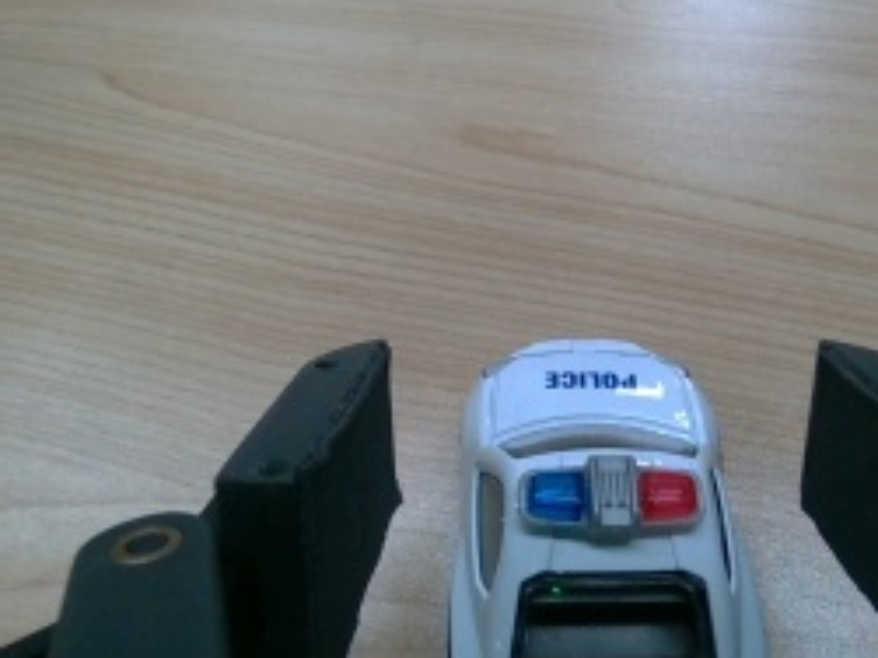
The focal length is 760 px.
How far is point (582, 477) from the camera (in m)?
0.090
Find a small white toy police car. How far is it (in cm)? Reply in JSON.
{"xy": [603, 614], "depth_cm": 9.1}
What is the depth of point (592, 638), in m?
0.091
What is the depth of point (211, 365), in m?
0.142
